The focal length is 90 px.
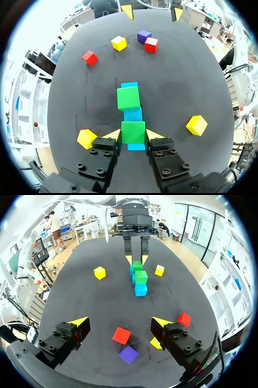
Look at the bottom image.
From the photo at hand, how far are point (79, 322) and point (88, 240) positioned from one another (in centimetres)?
71.3

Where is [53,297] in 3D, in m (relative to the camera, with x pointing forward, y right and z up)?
(0.240, -0.262, -0.034)

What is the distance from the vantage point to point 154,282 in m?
0.295

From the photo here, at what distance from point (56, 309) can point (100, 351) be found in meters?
0.197

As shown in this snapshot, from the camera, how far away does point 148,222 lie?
13.9cm

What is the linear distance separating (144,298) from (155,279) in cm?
10.1

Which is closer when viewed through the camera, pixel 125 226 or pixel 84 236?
pixel 125 226

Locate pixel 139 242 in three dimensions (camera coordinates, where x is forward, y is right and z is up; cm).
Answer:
(54.3, 11.1, 33.6)

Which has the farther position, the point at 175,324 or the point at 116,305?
the point at 116,305

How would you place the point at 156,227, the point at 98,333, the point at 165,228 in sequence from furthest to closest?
the point at 156,227 > the point at 165,228 > the point at 98,333

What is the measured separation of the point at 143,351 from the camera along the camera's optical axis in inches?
6.14

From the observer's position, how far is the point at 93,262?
14.45 inches

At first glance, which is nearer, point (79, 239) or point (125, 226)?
point (125, 226)

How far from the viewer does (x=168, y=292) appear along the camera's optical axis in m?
0.266

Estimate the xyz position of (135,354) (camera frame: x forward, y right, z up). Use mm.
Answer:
(129, 25, -131)

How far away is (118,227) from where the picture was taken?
2934mm

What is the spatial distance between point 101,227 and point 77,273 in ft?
12.874

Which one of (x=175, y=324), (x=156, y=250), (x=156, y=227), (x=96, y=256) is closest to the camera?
(x=175, y=324)

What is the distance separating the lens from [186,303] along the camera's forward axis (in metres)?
0.237

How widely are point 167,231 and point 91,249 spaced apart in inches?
149.19

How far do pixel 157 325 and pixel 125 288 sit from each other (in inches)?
7.55

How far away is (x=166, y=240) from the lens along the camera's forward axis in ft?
9.564

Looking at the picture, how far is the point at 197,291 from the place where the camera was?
10.59 inches
